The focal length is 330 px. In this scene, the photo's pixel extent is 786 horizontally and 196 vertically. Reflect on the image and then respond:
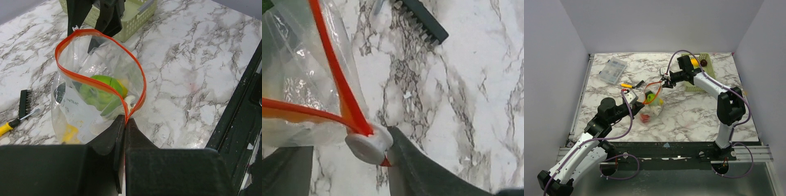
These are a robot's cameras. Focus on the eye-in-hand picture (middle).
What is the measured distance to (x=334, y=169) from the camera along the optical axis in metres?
0.28

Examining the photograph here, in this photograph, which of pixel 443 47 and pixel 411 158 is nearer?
pixel 411 158

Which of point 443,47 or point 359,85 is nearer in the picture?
point 359,85

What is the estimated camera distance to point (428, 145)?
1.033ft

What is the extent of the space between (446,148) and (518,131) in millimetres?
89

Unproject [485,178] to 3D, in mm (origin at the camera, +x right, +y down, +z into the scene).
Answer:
(90, 80, 332)

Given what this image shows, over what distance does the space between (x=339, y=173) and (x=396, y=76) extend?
0.10 meters

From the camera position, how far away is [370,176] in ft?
0.95

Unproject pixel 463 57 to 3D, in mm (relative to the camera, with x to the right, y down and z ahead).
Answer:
(73, -42, 347)

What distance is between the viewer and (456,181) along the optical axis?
87 millimetres

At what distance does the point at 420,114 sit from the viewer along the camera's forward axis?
31.7 cm

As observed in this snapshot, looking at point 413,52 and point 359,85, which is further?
point 413,52

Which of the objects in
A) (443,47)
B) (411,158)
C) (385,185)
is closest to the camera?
(411,158)

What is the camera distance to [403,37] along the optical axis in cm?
32.5

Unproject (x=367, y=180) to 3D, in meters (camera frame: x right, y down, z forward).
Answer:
(-0.022, 0.073, 0.287)

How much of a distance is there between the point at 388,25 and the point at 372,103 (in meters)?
0.08

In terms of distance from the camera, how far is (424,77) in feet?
1.07

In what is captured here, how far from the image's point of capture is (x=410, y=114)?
1.029 feet

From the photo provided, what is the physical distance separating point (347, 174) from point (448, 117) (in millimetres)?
114

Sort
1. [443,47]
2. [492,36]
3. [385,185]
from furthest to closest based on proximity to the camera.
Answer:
[492,36] → [443,47] → [385,185]

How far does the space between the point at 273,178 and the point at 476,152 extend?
275 millimetres

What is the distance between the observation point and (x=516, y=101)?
1.191 feet

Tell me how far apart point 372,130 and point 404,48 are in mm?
215
